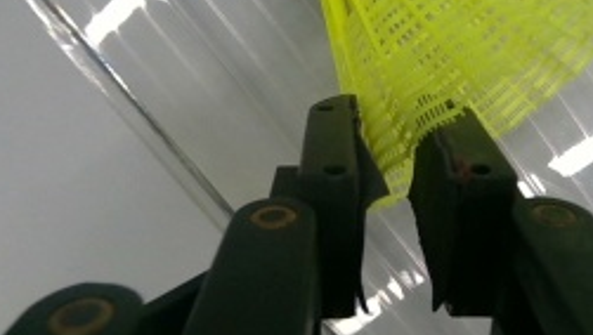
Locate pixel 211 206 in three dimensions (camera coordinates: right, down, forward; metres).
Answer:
(-0.025, 0.012, 0.157)

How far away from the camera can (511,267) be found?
7.6cm

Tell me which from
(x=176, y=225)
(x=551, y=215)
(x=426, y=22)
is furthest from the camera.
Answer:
(x=176, y=225)

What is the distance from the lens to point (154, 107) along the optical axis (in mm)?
153

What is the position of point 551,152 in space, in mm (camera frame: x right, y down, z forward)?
(74, -5, 141)

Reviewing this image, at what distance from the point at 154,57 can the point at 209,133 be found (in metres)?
0.026

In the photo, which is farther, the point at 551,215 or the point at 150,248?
the point at 150,248

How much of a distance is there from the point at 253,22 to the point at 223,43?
11 mm

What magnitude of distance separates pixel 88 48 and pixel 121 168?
0.116ft

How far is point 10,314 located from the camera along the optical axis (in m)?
0.172

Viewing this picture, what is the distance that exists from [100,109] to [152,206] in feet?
0.104

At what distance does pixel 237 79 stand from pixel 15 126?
67mm

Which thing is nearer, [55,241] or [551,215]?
[551,215]

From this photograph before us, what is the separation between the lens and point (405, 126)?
10.1cm

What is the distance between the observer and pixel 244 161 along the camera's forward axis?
0.501 ft

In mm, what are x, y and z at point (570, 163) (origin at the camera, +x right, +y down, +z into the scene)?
(80, -1, 141)

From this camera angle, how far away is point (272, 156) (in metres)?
0.151

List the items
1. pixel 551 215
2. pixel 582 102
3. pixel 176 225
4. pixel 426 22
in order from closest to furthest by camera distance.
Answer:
pixel 551 215, pixel 426 22, pixel 582 102, pixel 176 225

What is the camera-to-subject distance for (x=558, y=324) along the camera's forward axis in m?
0.059

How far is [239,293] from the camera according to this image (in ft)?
0.206

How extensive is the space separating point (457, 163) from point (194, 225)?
0.315ft

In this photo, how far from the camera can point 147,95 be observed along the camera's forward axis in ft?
0.501

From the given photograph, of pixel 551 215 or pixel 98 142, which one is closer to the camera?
pixel 551 215
